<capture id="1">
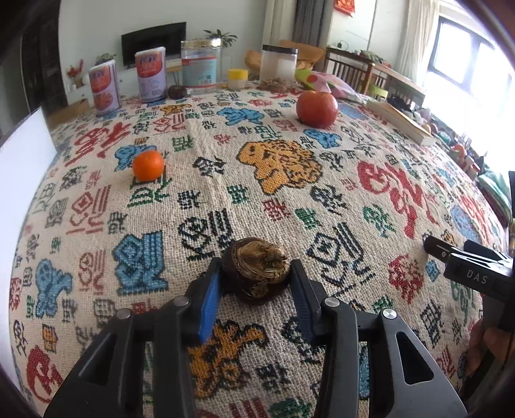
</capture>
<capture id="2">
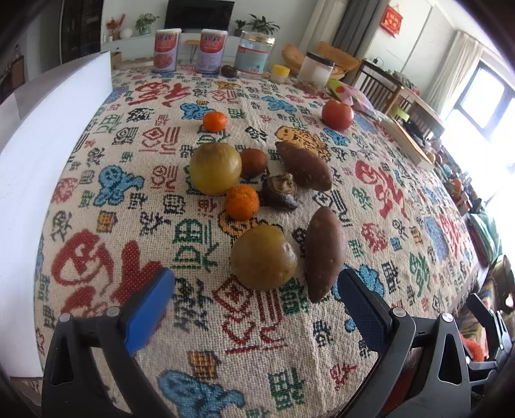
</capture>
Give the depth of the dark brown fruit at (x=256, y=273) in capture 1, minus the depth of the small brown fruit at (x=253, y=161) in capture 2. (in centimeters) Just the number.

-10

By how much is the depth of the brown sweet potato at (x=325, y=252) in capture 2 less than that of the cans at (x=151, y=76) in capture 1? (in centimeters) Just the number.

13

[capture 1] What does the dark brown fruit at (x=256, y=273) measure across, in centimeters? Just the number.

4

